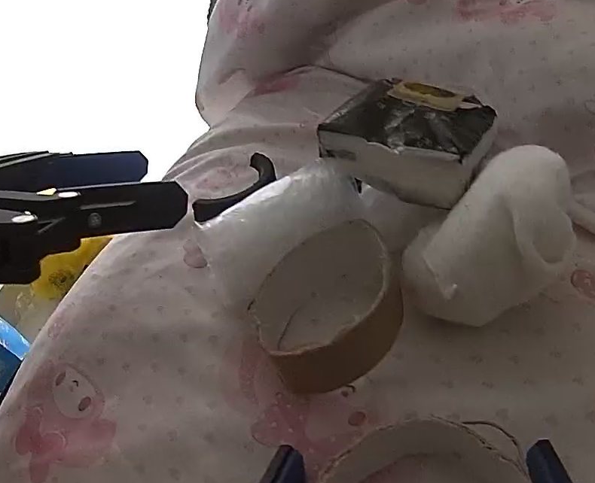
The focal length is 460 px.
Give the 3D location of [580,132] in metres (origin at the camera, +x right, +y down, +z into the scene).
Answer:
(0.127, -0.058, 0.184)

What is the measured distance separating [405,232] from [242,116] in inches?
9.70

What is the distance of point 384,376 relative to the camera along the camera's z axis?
137 millimetres

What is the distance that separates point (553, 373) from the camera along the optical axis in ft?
0.394

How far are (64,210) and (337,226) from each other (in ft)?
0.316

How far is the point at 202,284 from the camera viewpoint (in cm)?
19.0

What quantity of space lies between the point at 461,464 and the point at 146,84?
5.460 feet

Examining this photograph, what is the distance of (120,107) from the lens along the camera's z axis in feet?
4.657

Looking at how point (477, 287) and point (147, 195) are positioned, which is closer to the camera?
point (477, 287)

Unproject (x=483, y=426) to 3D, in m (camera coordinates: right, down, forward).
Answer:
(0.050, 0.050, 0.112)

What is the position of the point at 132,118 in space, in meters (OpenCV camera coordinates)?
(-0.573, -0.429, 1.478)

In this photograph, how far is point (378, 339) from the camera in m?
0.133

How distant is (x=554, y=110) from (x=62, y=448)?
0.841 feet

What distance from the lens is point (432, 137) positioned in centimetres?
15.3

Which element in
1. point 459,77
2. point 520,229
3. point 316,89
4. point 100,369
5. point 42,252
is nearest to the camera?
point 520,229

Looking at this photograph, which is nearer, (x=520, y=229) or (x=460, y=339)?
(x=520, y=229)

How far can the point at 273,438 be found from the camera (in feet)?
0.417

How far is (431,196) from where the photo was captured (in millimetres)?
147

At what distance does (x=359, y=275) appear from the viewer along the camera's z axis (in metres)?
0.146

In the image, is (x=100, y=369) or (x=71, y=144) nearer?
(x=100, y=369)

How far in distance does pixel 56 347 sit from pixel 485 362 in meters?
0.185

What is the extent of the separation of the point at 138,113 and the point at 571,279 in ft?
5.163

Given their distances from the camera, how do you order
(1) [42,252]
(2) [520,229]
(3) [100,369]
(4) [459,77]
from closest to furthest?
(2) [520,229] < (1) [42,252] < (3) [100,369] < (4) [459,77]
